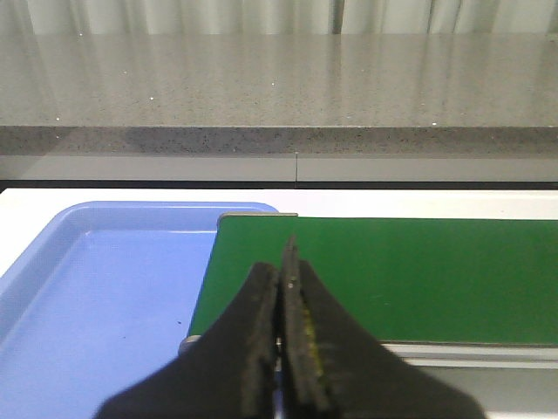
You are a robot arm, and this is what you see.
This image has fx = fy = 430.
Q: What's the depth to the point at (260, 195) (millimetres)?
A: around 576 millimetres
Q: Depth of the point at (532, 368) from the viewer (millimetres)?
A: around 295 millimetres
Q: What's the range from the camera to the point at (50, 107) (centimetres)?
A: around 60.5 centimetres
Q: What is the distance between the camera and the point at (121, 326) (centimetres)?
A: around 38.6 centimetres
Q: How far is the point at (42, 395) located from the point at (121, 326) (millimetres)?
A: around 77 millimetres
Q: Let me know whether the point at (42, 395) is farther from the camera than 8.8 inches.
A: yes
